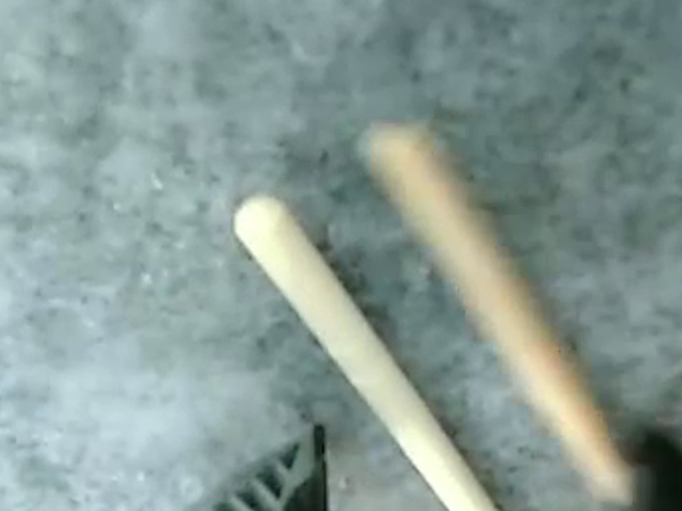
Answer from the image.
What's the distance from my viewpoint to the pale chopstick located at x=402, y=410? It's 11.6 cm away.
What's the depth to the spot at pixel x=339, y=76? 9.3 cm or so.
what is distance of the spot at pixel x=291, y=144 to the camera The camera is 9.8 cm from the spot at pixel x=291, y=144.
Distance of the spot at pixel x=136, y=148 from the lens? The camera is 10.0 cm from the spot at pixel x=136, y=148.
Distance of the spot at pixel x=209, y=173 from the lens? That's 10.1 cm.
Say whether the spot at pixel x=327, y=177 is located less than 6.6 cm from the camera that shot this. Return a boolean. false
